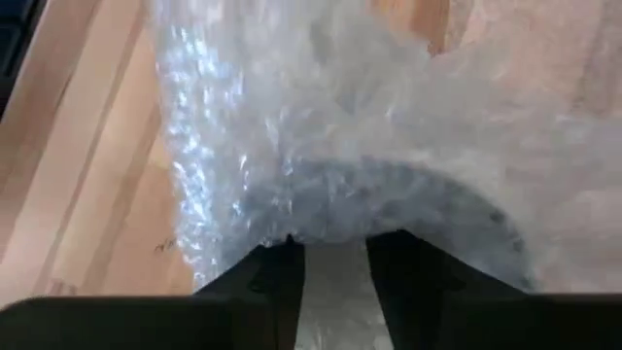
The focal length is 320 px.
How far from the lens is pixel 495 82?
0.619 ft

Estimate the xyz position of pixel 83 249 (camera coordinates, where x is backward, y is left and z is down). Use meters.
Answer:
(-0.227, 0.164, 0.053)

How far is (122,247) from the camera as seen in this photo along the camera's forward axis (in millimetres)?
221

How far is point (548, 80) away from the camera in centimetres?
18.6

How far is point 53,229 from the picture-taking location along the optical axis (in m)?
0.233

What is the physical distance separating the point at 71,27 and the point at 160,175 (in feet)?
0.489

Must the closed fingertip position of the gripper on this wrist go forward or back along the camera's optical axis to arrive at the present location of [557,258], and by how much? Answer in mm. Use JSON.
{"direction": "forward", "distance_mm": 62}

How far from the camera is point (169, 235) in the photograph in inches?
8.52

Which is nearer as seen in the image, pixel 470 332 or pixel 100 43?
pixel 470 332

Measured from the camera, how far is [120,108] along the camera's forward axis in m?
0.234

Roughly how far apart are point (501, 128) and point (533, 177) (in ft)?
0.105

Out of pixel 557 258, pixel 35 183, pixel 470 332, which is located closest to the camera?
pixel 470 332

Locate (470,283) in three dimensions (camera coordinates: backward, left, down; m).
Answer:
(-0.063, -0.032, 0.021)

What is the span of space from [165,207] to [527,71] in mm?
248

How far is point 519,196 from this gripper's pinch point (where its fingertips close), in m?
0.122

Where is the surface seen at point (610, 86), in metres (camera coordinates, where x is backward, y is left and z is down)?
(-0.180, -0.173, -0.052)

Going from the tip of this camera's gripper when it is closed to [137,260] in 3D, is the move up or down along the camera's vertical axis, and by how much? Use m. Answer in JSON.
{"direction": "down", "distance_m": 0.040}

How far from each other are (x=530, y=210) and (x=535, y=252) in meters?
0.022

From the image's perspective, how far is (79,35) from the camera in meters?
0.248

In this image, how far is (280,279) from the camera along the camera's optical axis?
64 mm

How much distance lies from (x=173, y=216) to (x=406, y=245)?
0.596 ft

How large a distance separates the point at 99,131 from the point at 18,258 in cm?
11.3

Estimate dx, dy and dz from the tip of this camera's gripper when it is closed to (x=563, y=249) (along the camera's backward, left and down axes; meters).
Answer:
(-0.063, -0.129, 0.022)

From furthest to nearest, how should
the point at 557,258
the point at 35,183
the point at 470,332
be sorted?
1. the point at 35,183
2. the point at 557,258
3. the point at 470,332

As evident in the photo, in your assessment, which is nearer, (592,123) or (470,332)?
(470,332)

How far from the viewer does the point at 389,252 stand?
84mm
